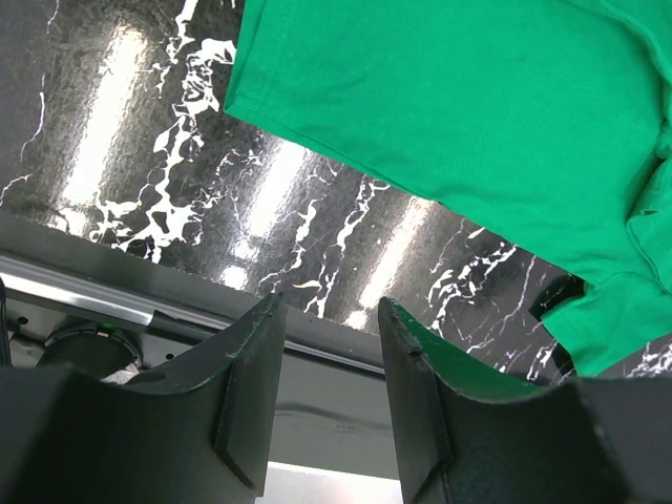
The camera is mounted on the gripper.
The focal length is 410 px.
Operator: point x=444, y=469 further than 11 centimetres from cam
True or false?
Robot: false
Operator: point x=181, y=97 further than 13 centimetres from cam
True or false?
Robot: true
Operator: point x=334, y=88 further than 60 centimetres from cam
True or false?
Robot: false
